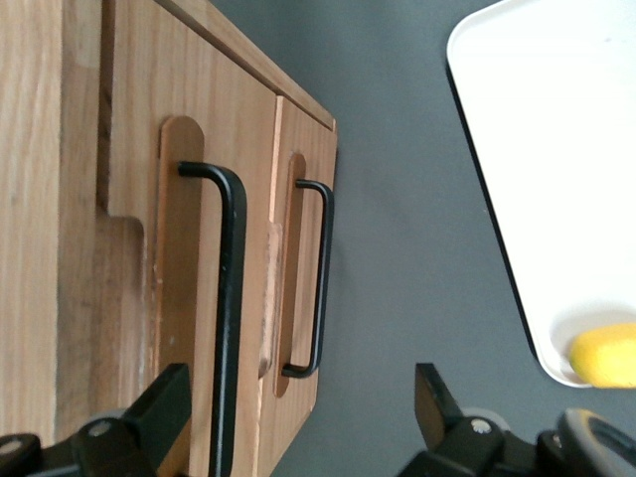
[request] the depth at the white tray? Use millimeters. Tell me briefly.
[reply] Approximately 368 mm.
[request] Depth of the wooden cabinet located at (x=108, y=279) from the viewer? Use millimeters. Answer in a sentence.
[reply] The camera is 150 mm from the wooden cabinet located at (x=108, y=279).
